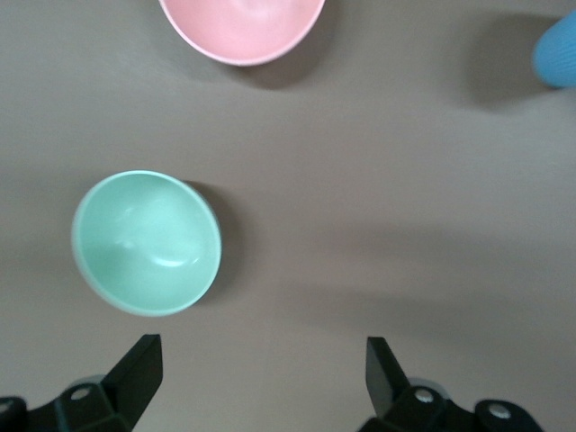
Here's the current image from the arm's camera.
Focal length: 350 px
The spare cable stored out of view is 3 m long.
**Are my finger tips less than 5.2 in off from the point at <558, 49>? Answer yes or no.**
No

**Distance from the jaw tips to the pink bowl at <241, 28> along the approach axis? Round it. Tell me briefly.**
Approx. 7 in.

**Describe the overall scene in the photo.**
Two bowls, one pink and one mint green, sit on a plain greyish surface, with part of a ridged blue object at the upper right edge. Two black gripper fingers reach in from the bottom of the view.

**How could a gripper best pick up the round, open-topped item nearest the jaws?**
Pinch it by the rim

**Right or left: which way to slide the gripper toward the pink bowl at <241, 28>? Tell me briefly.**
Hmm, left.

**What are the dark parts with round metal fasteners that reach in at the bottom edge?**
Gripper fingers

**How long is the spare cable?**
3 m

